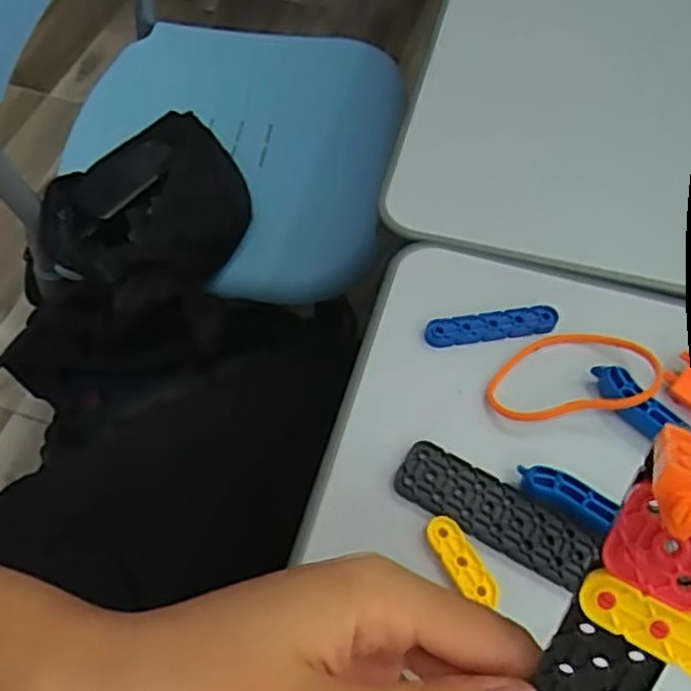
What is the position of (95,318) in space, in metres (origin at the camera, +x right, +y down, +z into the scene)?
(-0.235, -0.025, 0.673)

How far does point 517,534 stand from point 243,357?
18.85 inches

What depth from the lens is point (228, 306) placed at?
72.4 cm

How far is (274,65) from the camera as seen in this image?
958 millimetres

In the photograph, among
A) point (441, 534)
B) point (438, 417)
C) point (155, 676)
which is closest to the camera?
point (155, 676)

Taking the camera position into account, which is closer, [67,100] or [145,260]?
[145,260]

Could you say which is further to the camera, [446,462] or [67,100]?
[67,100]

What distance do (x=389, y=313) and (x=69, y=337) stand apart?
45.4 centimetres

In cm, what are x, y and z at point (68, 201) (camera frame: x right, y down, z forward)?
(-27.8, -14.5, 72.0)

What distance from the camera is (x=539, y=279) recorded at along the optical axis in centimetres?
34.7

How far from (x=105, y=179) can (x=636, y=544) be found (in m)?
0.686

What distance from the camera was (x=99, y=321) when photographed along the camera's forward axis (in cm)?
67.3

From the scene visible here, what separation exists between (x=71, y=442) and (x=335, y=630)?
59.8cm

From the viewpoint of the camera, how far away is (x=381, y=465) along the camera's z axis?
11.83 inches

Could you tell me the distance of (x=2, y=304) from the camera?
1110 millimetres

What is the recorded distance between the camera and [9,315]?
1.076 metres

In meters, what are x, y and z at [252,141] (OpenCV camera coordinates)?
(-0.111, -0.244, 0.858)

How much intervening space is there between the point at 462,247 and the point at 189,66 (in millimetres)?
772

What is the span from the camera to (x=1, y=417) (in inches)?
39.90

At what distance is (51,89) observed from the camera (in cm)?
141.4

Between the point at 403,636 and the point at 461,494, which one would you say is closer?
the point at 403,636

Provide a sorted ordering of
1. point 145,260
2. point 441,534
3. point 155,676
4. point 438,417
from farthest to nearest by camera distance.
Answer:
point 145,260 → point 438,417 → point 441,534 → point 155,676

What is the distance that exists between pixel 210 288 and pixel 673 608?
628 millimetres
